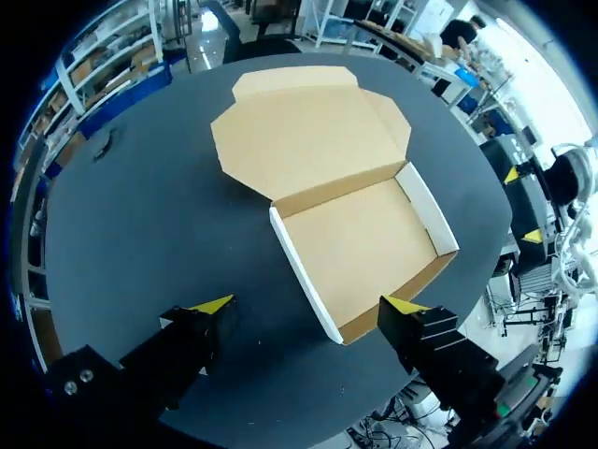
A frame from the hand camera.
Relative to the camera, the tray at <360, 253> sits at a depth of twenty-three centimetres.
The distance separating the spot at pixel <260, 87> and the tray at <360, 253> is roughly twenty-four centimetres.
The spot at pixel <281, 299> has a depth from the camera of twenty centimetres.
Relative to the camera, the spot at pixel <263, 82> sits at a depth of nineteen centimetres.
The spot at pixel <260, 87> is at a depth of nineteen centimetres.
